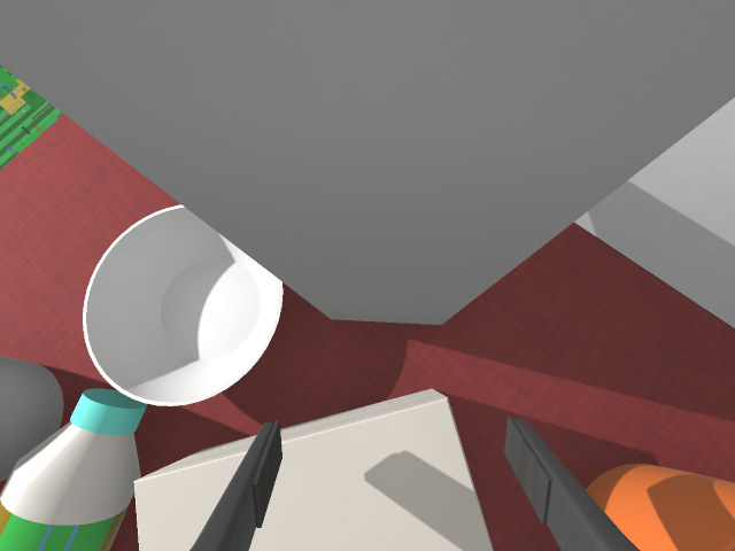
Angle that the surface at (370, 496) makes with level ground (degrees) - 0 degrees
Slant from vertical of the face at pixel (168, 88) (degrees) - 0 degrees
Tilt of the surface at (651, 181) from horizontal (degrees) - 90 degrees
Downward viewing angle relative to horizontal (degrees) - 75 degrees
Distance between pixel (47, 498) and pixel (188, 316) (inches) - 3.9 in
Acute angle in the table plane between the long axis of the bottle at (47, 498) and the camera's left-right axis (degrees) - 71 degrees
